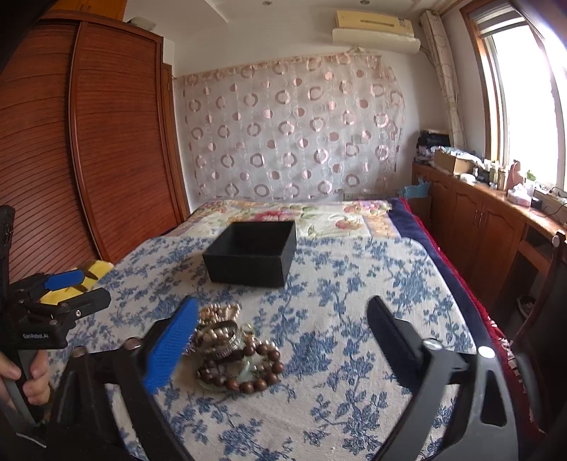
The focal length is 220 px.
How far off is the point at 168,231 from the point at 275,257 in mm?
1246

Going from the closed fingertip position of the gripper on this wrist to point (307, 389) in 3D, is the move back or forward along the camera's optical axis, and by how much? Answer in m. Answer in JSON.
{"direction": "forward", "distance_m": 0.049}

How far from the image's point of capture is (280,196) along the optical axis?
2.263 metres

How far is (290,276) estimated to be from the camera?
35.0cm

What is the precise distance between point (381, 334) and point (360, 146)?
7.129ft

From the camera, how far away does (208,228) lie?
1240 millimetres

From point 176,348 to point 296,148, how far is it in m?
2.161

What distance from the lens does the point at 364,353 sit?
0.677 ft

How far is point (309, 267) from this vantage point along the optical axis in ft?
1.204

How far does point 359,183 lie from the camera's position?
6.738 feet

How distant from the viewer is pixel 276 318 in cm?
27.1

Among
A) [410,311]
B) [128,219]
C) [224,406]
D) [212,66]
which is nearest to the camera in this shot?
[224,406]

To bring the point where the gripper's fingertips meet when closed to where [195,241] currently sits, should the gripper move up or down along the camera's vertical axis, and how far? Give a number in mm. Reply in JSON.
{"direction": "up", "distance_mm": 30}

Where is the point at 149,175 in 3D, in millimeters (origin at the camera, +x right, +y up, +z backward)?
(-810, 391, -1116)

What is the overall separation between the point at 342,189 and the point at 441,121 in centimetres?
140.1

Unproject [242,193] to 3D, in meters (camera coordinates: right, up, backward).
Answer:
(-0.433, 0.495, -2.297)

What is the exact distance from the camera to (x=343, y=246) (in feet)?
1.357

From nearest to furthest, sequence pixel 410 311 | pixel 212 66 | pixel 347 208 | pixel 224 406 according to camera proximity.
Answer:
pixel 224 406 → pixel 410 311 → pixel 347 208 → pixel 212 66

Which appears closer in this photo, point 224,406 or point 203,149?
point 224,406

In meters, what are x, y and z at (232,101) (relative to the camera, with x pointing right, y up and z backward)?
(-0.505, 1.394, -1.862)

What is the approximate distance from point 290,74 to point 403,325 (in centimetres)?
228.4

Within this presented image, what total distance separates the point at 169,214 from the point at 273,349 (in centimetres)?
139.4

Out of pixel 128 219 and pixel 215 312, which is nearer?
pixel 215 312

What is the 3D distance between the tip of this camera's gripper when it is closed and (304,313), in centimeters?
16.1

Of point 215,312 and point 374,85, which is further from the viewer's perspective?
point 374,85

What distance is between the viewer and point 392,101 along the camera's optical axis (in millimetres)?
1628

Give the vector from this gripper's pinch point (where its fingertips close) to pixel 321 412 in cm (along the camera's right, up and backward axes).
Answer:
(3.6, -12.5, -2.3)
